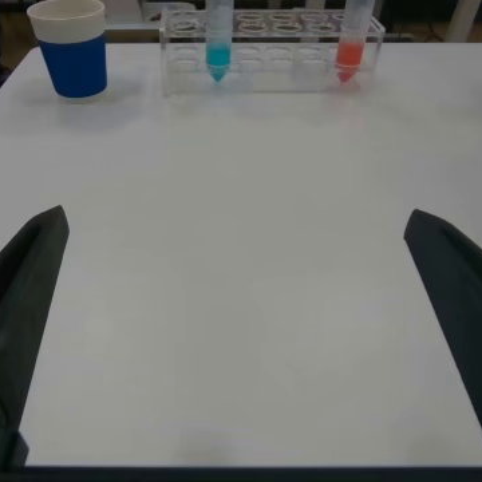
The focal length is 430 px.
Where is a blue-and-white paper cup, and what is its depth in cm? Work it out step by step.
Location: (68, 20)
Edge pixels: (41, 50), (104, 49)
Size in pixels = √((104 − 41)² + (50 − 49)²) = 63 px
Physical size ≈ 6.3 cm
Distance = focal length × physical size ÷ size in pixels = 430 × 6.3 ÷ 63 = 43.0 cm
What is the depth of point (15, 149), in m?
0.410
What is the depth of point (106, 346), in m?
0.256
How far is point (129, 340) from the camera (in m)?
0.258
